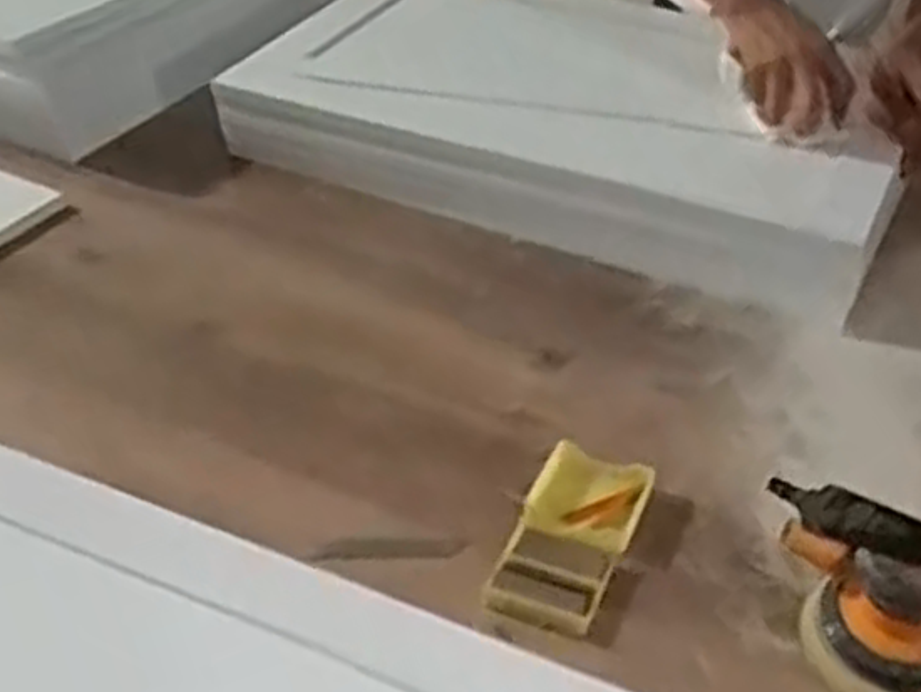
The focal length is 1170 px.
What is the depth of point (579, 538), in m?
0.804
